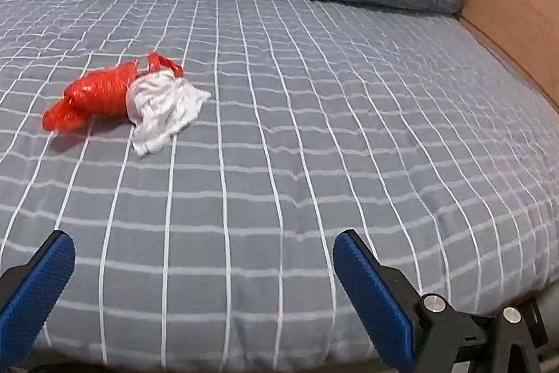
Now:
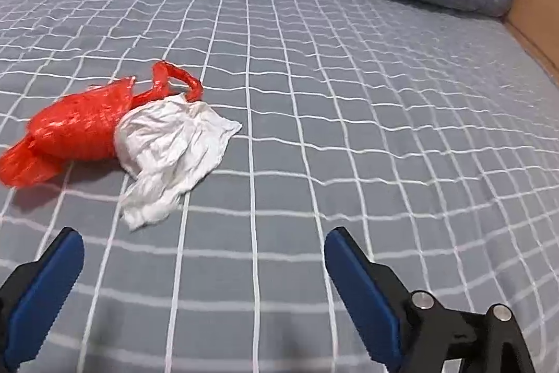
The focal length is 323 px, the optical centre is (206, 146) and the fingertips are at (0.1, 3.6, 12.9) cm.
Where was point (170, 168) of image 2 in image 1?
[163, 116]
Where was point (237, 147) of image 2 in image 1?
[208, 108]
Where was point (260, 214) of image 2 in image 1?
[225, 146]
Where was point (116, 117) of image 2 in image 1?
[126, 85]
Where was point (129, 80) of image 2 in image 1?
[133, 62]
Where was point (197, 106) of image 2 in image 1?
[180, 81]
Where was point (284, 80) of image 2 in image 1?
[244, 66]
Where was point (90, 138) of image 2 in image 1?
[109, 98]
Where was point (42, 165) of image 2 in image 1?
[76, 117]
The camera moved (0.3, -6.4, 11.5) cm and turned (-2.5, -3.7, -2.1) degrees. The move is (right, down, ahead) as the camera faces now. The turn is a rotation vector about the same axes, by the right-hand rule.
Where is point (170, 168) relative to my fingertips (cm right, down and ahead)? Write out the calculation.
Match in image 1: (163, 116)
Lens distortion: small
With the camera's turn undone = (163, 116) rotated by (2.5, 3.7, 2.1) degrees = (185, 101)
Disparity in y = 101 − 168 = -67 px
Pixels from centre = 101 − 146 = -45 px
Depth = (focal length × move down − pixels from centre × move ahead) / disparity = (323 × (-6.4) − (-45) × 11.5) / (-67) = (-2067.2 − (-517.5)) / (-67) = -1549.7 / (-67) = 23.1 cm
Right of the camera = (x − centre x) × depth / focal length = (170 − 206) × 23.1 / 323 = -2.6 cm
Down from the camera = (y − centre y) × depth / focal length = (168 − 146) × 23.1 / 323 = 1.6 cm
Offset = (right, down, depth) − fingertips = (-2.6, 1.6, 23.1) − (0.1, 3.6, 12.9) = (-2.7, -2.0, 10.2) cm
If I closed now, would that point be between the fingertips? no
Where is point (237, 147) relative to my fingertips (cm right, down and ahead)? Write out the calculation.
Match in image 1: (208, 108)
Lens distortion: small
With the camera's turn undone = (208, 108) rotated by (2.5, 3.7, 2.1) degrees = (231, 94)
Disparity in y = 94 − 147 = -53 px
Pixels from centre = 94 − 146 = -52 px
Depth = (focal length × move down − pixels from centre × move ahead) / disparity = (323 × (-6.4) − (-52) × 11.5) / (-53) = (-2067.2 − (-598)) / (-53) = -1469.2 / (-53) = 27.7 cm
Right of the camera = (x − centre x) × depth / focal length = (237 − 206) × 27.7 / 323 = 2.7 cm
Down from the camera = (y − centre y) × depth / focal length = (147 − 146) × 27.7 / 323 = 0.1 cm
Offset = (right, down, depth) − fingertips = (2.7, 0.1, 27.7) − (0.1, 3.6, 12.9) = (2.6, -3.5, 14.8) cm
If I closed now, would that point be between the fingertips? no
